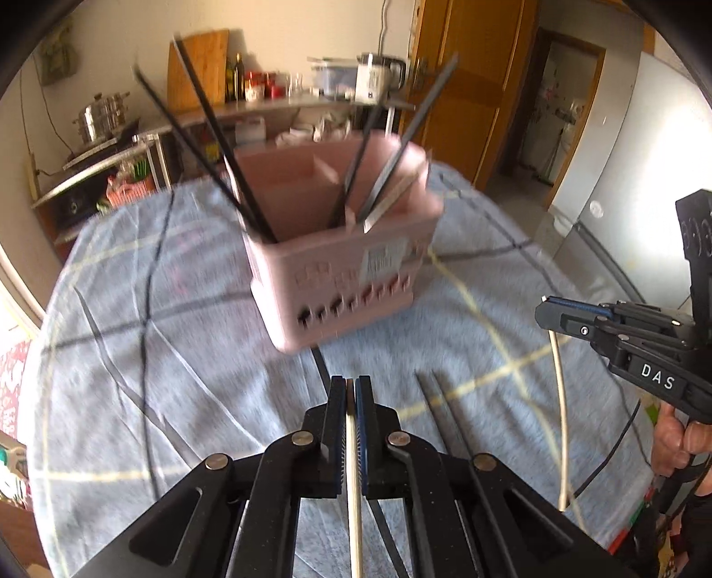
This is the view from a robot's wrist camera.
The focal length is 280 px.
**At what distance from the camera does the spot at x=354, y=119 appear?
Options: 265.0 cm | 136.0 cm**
136.0 cm

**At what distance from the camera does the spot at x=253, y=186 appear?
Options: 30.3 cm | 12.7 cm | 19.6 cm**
19.6 cm

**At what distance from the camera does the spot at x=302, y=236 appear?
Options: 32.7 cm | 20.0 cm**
20.0 cm

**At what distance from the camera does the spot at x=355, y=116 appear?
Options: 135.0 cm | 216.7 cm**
135.0 cm

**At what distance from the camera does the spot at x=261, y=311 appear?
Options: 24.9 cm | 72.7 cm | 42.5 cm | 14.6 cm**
24.9 cm

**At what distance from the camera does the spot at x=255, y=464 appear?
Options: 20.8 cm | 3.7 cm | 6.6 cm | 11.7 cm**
6.6 cm

